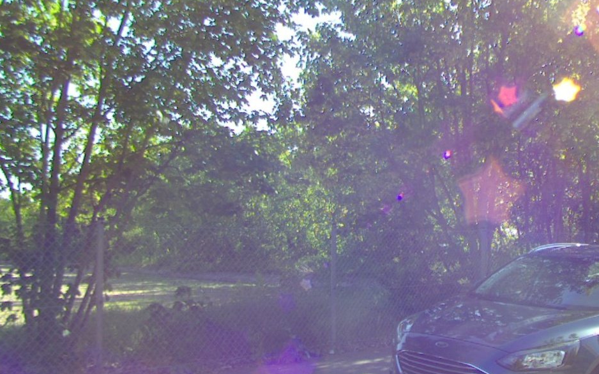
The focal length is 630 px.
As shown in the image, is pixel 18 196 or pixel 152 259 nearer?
pixel 18 196

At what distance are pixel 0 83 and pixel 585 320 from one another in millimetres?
7129

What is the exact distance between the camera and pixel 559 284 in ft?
17.5

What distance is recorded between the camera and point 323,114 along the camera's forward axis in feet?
31.2

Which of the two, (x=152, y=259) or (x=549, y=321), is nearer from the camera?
(x=549, y=321)

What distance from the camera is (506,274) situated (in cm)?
606

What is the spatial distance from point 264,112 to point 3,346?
3855mm

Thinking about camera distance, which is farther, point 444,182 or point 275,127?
point 444,182

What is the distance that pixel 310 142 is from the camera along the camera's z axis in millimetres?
12066

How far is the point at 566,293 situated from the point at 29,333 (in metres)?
5.26

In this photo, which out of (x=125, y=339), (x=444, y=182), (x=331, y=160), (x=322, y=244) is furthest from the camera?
(x=322, y=244)

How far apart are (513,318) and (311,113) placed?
217 inches

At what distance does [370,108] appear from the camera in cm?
1098

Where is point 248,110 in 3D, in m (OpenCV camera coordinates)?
(-0.63, -0.93, 8.17)

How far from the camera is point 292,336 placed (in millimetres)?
7231

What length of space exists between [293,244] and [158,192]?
81.2 ft

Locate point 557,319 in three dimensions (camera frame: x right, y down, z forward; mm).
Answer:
(1954, 959, 4599)

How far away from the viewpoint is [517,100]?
968cm

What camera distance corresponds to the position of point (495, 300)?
5.34 meters

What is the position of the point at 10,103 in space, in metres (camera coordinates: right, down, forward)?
(-3.55, -0.98, 8.22)

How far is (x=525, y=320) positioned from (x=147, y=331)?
4.47 m

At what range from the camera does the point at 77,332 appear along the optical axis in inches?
274

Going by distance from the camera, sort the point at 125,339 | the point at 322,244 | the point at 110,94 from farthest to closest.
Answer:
the point at 322,244, the point at 110,94, the point at 125,339
